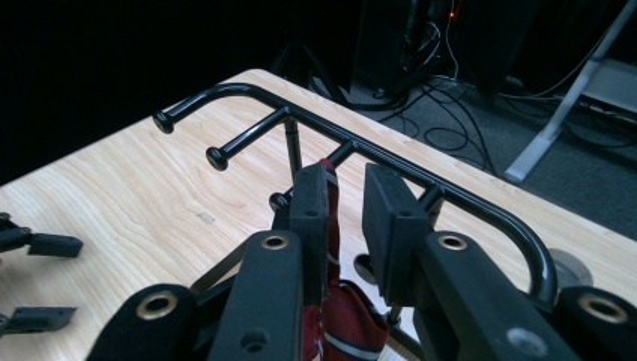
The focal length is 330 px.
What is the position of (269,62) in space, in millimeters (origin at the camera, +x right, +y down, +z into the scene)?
(-207, -505, 1400)

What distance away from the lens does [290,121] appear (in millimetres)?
181

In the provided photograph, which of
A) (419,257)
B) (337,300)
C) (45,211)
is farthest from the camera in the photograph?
(45,211)

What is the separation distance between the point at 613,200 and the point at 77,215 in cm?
163.7

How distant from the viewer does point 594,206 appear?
1.209 meters

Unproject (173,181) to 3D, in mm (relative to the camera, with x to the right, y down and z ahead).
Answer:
(-180, 1, 407)

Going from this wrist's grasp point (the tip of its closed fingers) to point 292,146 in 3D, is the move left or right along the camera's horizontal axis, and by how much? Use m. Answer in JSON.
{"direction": "left", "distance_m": 0.024}

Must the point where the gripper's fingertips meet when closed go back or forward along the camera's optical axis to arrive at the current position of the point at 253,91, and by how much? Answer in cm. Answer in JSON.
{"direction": "forward", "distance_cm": 7.7}

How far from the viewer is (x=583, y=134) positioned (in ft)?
4.943

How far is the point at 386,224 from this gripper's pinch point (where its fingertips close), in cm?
3.5

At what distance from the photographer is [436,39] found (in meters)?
1.691

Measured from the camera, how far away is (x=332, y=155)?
0.151 m

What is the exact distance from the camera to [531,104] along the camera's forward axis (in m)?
1.682

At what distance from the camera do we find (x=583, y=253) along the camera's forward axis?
32.8cm

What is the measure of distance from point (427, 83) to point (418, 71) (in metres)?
0.156

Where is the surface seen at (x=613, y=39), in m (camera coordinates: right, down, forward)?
(1.034, -0.490, 1.137)

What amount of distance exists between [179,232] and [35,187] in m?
0.211

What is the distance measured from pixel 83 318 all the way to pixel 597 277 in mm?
477

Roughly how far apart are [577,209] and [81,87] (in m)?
1.633

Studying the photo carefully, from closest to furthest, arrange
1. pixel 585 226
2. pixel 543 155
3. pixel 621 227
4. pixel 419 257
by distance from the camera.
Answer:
pixel 419 257, pixel 585 226, pixel 621 227, pixel 543 155

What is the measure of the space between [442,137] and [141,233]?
141.0 cm

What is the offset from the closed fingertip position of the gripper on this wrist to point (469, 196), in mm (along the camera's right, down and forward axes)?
(52, 0, 18)

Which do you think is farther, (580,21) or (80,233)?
(580,21)

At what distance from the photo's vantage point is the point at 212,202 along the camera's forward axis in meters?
0.381

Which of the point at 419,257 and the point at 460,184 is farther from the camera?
the point at 460,184

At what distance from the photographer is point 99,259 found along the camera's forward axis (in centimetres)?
33.1

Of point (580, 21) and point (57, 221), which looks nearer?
point (57, 221)
